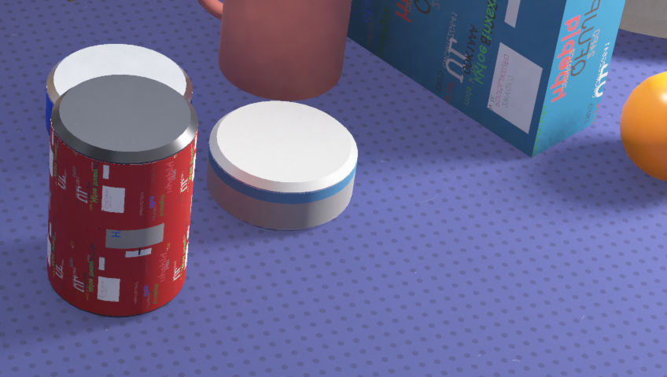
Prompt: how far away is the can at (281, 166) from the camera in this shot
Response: 1043 mm.

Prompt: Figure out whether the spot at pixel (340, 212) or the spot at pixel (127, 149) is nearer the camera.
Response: The spot at pixel (127, 149).

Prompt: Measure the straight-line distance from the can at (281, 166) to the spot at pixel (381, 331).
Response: 114 mm.

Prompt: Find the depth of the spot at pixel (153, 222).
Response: 943 mm.

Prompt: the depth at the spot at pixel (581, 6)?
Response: 1080 mm.

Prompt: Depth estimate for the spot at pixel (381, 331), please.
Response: 996 mm.

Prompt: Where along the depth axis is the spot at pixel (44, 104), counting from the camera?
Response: 1122 mm.

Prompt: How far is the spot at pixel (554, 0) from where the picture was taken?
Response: 1071 mm.

